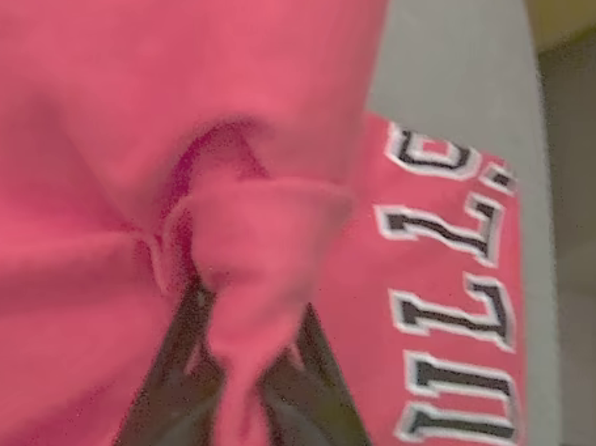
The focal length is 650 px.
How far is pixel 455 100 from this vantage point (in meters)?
0.311

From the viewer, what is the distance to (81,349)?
136 mm

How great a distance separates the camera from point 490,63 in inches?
13.27

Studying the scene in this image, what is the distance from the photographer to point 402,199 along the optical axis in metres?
0.256

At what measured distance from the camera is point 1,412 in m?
0.133

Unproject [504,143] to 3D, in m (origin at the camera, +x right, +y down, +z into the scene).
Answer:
(0.099, -0.038, 0.325)

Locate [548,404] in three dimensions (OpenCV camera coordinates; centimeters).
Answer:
(10.8, 7.9, 28.9)

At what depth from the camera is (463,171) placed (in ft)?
0.909

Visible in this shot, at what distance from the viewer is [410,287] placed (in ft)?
0.794

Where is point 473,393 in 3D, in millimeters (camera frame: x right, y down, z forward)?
(63, 62, 240)

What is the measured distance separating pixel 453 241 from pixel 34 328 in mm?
173

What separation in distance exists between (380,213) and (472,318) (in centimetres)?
5.3

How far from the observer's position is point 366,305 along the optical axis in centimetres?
22.7

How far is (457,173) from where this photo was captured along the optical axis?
0.276m
